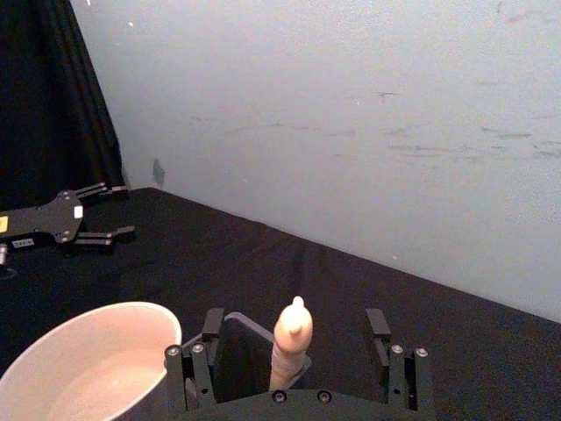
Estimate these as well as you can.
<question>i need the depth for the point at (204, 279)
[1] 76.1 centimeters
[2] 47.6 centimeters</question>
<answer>2</answer>
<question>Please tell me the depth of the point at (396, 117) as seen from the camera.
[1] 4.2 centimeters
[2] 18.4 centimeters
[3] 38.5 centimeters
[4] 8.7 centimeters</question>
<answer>3</answer>
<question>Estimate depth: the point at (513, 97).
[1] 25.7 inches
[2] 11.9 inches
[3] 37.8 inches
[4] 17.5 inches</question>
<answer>2</answer>
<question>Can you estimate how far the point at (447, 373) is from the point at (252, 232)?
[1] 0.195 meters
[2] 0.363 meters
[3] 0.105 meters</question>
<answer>2</answer>
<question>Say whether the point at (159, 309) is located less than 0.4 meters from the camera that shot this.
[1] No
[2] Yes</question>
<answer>2</answer>
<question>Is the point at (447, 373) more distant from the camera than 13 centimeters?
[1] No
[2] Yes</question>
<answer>2</answer>
